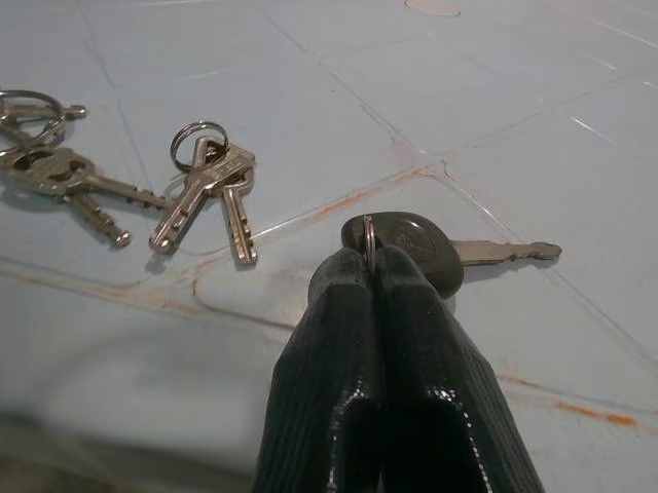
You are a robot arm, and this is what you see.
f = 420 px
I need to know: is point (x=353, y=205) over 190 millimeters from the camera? nope
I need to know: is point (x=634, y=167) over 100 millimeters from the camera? yep
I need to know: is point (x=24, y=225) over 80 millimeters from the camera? yep
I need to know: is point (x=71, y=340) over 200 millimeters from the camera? nope
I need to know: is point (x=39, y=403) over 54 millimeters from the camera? yep
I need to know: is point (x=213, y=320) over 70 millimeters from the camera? yep
